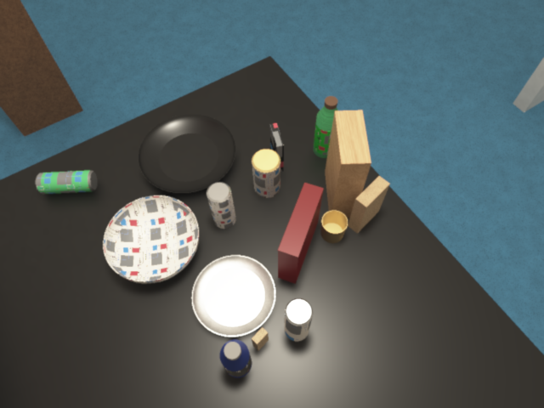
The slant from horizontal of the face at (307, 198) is 0 degrees.
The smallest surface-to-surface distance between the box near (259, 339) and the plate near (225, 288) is 16 mm.
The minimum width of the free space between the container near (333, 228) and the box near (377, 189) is 14 mm.
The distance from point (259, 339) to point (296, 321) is 99 mm.
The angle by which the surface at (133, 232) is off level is 28 degrees.
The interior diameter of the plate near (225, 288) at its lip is 180 mm.
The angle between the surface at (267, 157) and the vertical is 90 degrees.
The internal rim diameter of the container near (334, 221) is 56 mm.
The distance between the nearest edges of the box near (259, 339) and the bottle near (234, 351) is 18 mm.
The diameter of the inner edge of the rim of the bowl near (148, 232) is 209 mm.
